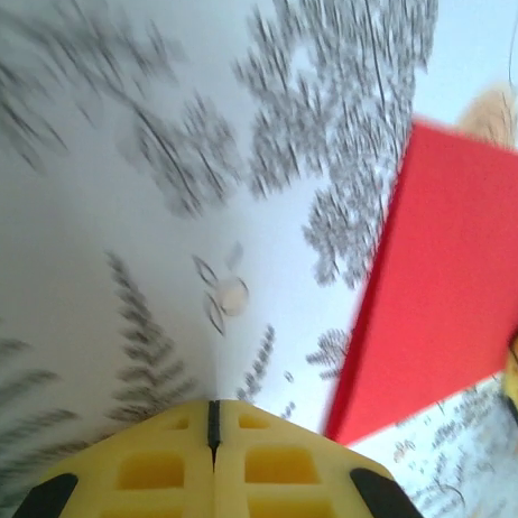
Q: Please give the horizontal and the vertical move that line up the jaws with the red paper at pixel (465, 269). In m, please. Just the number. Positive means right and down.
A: +0.087, -0.005
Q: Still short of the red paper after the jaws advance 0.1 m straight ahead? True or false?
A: false
